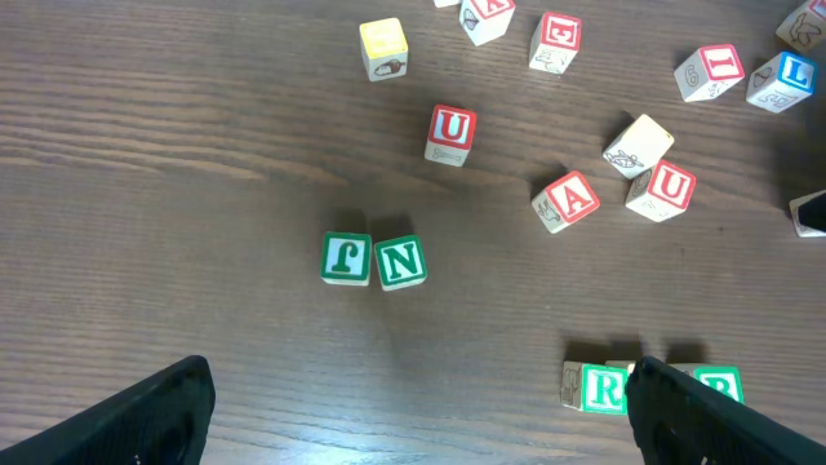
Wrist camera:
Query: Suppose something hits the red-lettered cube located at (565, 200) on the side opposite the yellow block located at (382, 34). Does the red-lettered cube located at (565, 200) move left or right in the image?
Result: left
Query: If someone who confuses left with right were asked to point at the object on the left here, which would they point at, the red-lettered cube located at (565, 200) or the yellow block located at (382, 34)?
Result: the red-lettered cube
